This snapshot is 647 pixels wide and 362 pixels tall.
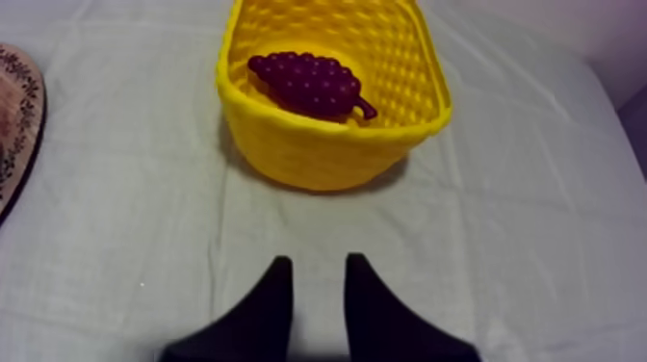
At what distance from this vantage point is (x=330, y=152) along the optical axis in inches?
10.23

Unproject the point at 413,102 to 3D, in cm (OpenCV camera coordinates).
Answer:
(7.2, -7.3, 33.0)

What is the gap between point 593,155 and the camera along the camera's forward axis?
0.478 metres

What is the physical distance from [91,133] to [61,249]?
117 mm

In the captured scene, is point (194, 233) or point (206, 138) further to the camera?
point (206, 138)

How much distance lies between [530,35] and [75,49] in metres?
0.732

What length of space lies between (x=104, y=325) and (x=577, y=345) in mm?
452

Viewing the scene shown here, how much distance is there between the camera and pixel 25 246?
236 mm

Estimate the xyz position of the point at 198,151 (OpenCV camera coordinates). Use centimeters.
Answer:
(-12.2, -2.8, 32.2)

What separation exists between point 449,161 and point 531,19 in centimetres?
43.9

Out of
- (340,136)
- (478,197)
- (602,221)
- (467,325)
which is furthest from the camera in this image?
(602,221)

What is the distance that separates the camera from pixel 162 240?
27.6 centimetres

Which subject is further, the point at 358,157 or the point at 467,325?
the point at 467,325

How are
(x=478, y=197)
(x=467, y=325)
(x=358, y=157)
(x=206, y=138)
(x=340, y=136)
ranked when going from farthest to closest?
(x=478, y=197) → (x=206, y=138) → (x=467, y=325) → (x=358, y=157) → (x=340, y=136)

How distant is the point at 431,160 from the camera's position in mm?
383

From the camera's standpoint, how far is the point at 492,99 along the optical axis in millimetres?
463

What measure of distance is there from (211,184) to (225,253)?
0.208 feet

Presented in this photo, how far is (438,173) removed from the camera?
1.237ft

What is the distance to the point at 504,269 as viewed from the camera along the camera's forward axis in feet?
1.119

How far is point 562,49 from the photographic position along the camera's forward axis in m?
0.619

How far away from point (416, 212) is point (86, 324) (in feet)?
1.001

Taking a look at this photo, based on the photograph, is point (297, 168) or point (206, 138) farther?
point (206, 138)

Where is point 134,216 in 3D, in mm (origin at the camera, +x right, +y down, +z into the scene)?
(-166, 28, 279)
